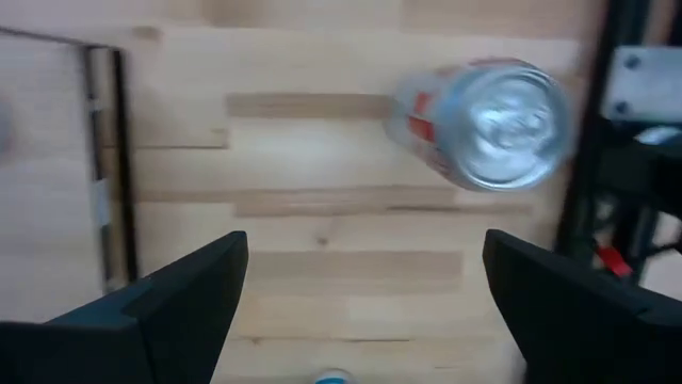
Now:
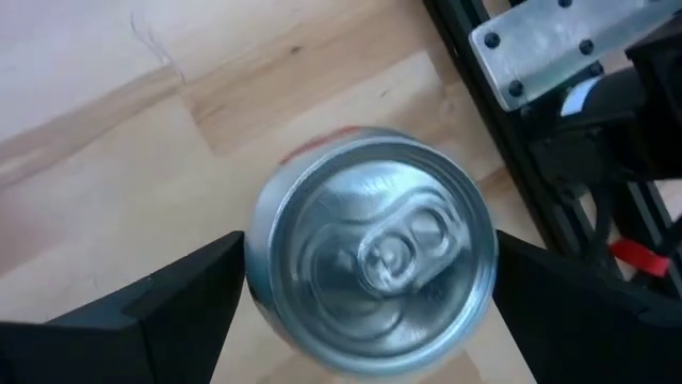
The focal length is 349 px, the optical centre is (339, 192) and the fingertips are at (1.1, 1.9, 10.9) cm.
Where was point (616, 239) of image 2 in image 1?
[605, 245]
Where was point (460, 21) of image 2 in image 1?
[621, 34]
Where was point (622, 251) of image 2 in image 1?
[603, 253]
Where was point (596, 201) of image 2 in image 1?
[613, 213]
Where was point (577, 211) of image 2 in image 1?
[596, 208]
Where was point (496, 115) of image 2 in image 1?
[594, 117]
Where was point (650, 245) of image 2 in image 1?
[624, 259]
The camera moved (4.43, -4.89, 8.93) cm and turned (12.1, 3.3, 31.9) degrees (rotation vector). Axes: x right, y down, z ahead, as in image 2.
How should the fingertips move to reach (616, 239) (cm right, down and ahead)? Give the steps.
Same point in image 1: (605, 245)
Lens distortion: small
Corrected for the turn = (605, 245) rotated by (-12.1, -3.3, -31.9) degrees = (585, 173)
Parallax in y = 173 - 239 = -66 px
Pixels from centre = 173 - 192 = -19 px
Depth = (focal length × move down - pixels from centre × move ahead) / parallax = (349 × (-4.89) - (-19) × 8.93) / (-66) = (-1706.61 - (-169.67)) / (-66) = -1536.94 / (-66) = 23.3 cm
Right of the camera ≈ 18.8 cm
Down from the camera ≈ 3.2 cm
From the fingertips = (right, down, depth) - fingertips = (18.8, 3.2, 23.3) - (1.1, 1.9, 10.9) = (17.7, 1.3, 12.4) cm
Between the fingers? no
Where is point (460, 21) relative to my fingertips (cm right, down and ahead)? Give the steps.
Same point in image 1: (621, 34)
Lens distortion: small, but the shift is too small to rely on once the turn is undone
Depth by eye ≈ 20.6 cm
Right of the camera ≈ 7.3 cm
Down from the camera ≈ -10.2 cm
From the fingertips = (right, down, depth) - fingertips = (7.3, -10.2, 20.6) - (1.1, 1.9, 10.9) = (6.2, -12.1, 9.7) cm
Between the fingers? no
